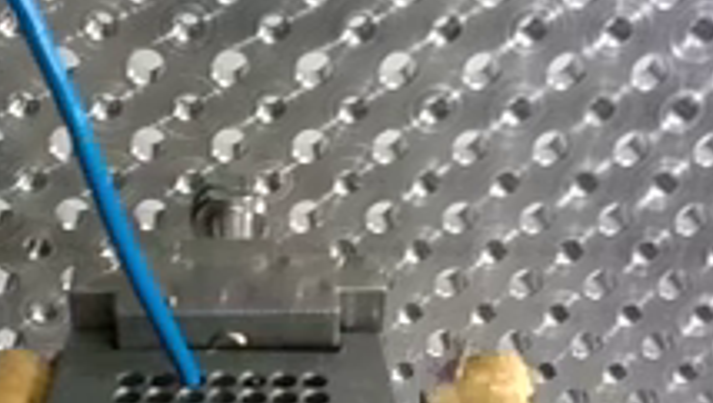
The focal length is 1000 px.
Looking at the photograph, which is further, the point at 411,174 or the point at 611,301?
the point at 611,301

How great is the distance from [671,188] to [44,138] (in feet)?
0.516

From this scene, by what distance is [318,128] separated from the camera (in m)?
0.245

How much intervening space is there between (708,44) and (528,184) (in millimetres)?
52

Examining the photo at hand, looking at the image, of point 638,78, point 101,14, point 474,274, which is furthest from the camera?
point 474,274

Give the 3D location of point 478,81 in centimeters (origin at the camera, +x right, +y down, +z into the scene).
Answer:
(2.9, -2.8, 24.6)

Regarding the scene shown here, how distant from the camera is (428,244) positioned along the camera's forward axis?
0.266 m

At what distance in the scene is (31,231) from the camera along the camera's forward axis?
24.9 cm

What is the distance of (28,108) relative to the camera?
9.19 inches

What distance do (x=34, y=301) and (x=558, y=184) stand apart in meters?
0.139

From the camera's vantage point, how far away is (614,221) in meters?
0.269

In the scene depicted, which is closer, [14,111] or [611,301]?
[14,111]

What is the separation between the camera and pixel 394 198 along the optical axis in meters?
0.257

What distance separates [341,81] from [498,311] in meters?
0.081

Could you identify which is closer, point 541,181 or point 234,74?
point 234,74

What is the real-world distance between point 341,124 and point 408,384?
0.275ft

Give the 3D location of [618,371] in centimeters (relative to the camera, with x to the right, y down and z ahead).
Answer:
(7.4, 4.8, 29.3)

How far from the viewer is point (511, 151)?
25.5 centimetres

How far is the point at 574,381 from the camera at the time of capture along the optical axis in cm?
29.2

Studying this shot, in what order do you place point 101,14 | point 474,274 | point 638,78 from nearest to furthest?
point 101,14
point 638,78
point 474,274

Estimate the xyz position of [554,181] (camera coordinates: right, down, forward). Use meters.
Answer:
(0.049, -0.005, 0.261)

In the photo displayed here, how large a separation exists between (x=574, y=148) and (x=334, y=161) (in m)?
0.059

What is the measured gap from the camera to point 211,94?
23.8 centimetres
